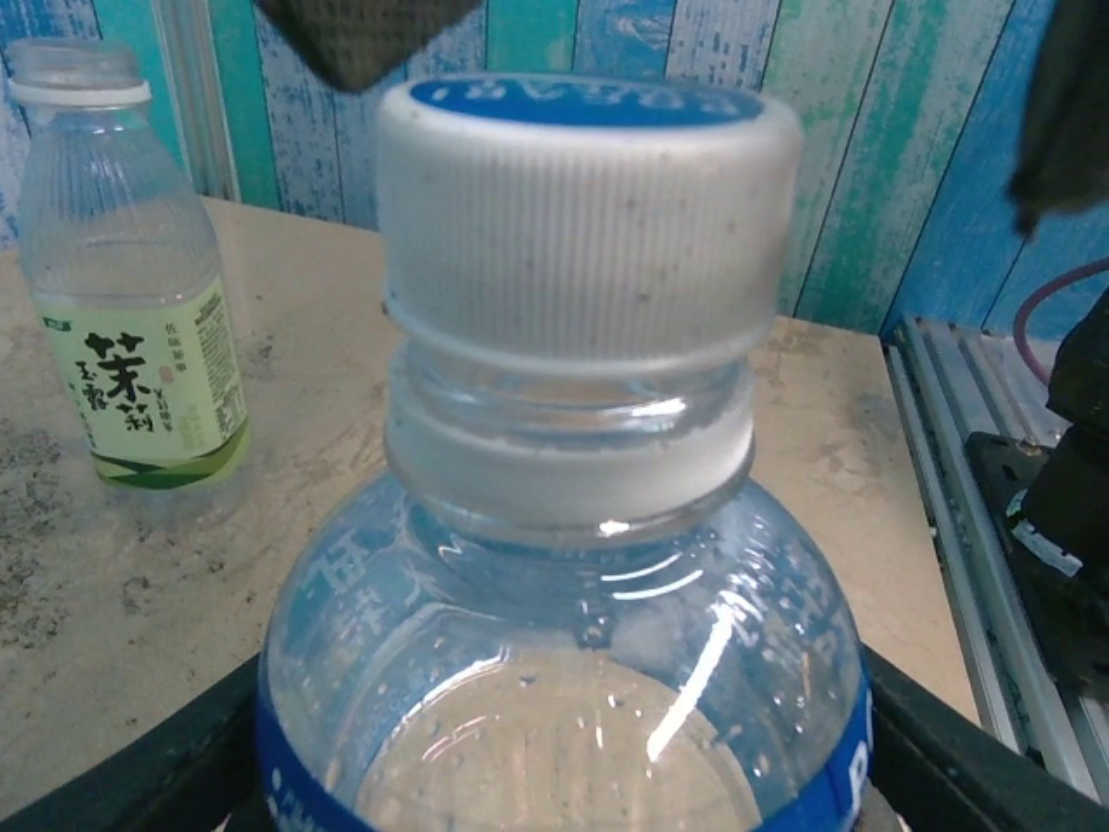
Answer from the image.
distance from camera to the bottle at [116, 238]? 23.9cm
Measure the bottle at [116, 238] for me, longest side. 17.6cm
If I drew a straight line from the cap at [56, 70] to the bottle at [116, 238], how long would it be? 5.3cm
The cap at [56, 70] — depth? 21.6cm
